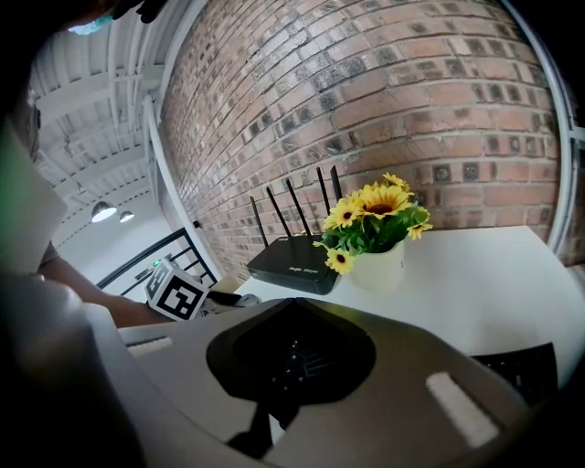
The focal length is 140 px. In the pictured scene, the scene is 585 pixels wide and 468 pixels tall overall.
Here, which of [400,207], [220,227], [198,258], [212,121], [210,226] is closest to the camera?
[400,207]

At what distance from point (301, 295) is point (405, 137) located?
1.403 ft

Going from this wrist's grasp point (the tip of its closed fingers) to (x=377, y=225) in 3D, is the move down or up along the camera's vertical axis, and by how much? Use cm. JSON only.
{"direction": "up", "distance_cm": 6.1}

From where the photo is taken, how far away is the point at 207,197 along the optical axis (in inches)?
36.81

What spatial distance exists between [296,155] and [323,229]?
0.882 ft

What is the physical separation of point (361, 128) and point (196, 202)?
1390 millimetres

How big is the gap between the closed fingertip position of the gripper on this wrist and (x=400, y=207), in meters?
0.176

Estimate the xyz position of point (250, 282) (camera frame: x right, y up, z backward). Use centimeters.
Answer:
(-12.9, -15.1, -37.3)

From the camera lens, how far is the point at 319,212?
468 mm

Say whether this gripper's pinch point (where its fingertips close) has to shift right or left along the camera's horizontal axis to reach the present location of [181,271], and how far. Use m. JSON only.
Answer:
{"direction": "left", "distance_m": 0.158}

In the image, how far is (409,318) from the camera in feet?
0.487

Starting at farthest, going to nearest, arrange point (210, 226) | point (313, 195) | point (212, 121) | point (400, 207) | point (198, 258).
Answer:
point (198, 258) → point (210, 226) → point (212, 121) → point (313, 195) → point (400, 207)

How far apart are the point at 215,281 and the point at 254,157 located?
1536mm

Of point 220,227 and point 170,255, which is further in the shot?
point 170,255

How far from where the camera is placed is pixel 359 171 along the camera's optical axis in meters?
0.333

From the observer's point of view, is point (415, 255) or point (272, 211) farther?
point (272, 211)

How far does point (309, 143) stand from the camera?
370 mm

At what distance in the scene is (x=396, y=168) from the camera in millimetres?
278

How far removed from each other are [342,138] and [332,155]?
0.180 ft

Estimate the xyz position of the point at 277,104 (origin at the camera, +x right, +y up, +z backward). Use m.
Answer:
(-0.059, 0.405, -0.349)

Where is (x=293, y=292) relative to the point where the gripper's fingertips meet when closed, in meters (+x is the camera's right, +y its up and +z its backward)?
(0.003, -0.083, -0.179)

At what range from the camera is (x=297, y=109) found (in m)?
0.330

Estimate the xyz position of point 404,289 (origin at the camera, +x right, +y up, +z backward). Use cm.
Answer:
(19.0, -10.3, -19.3)

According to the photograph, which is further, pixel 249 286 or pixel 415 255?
pixel 249 286

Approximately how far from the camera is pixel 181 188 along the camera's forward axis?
1.282 m

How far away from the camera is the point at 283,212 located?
1.847ft

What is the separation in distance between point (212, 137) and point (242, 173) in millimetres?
309
